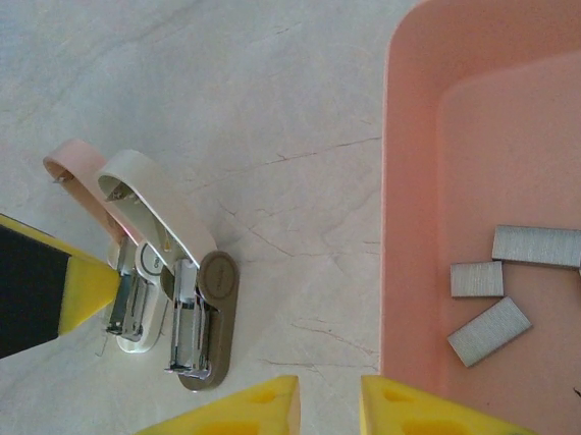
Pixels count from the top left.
lens-to-stapler seen at (204, 311) distance: 18 cm
lateral correction for the stapler seen at (204, 311): 6 cm to the left
